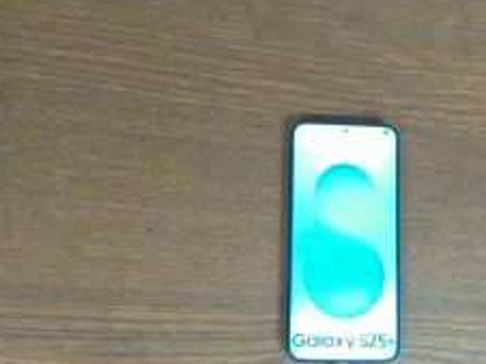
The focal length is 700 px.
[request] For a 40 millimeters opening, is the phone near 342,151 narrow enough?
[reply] no
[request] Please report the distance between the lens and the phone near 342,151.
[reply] approximately 0.48 meters
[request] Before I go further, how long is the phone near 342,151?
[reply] approximately 0.16 meters
